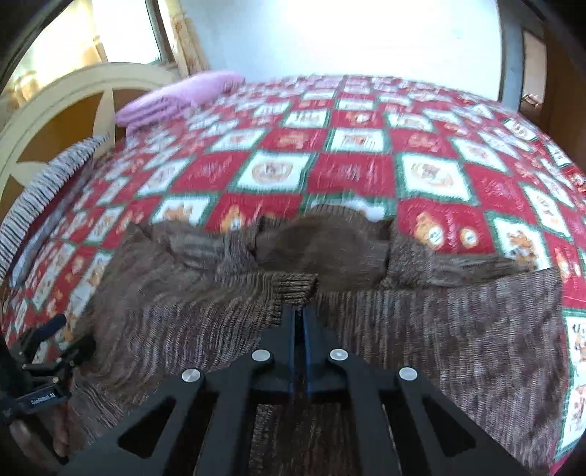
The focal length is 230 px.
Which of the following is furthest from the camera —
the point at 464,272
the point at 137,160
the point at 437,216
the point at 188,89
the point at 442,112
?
the point at 188,89

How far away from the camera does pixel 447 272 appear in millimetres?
128

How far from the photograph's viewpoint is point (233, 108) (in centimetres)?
54.2

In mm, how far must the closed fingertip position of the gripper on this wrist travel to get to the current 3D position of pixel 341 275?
40

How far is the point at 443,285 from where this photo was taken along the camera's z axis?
0.407 feet

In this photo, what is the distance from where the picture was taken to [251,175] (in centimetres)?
26.5

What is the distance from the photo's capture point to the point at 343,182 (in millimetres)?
232

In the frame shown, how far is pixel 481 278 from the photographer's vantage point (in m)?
0.117

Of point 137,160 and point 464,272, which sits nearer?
point 464,272

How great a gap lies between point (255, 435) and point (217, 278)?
0.395ft

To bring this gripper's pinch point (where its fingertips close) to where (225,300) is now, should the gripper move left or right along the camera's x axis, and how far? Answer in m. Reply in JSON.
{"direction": "left", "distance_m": 0.048}

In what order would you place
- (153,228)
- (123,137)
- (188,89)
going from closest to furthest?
1. (153,228)
2. (188,89)
3. (123,137)

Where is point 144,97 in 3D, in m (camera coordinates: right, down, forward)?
(-0.718, -0.734, 0.695)

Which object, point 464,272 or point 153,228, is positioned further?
point 153,228

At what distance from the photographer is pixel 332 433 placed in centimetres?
8.8

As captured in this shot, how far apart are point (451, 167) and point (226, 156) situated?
0.309 m

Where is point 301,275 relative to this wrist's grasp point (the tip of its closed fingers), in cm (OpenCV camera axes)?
(0.3, -2.1, 1.9)

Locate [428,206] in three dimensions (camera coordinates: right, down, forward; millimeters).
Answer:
(125, -43, 182)

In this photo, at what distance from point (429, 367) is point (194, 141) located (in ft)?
1.667

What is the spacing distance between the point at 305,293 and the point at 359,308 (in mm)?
35

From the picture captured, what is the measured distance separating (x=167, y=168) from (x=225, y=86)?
80.4 cm

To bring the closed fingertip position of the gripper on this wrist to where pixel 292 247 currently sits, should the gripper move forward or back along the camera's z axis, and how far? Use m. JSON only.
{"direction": "forward", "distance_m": 0.037}

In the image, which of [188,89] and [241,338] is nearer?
[241,338]

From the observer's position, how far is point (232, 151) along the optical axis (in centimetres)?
31.3

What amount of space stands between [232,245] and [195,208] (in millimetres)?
94

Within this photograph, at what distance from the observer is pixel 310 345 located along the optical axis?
0.084 metres

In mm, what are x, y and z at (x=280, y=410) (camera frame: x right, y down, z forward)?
(-8, 87, 101)
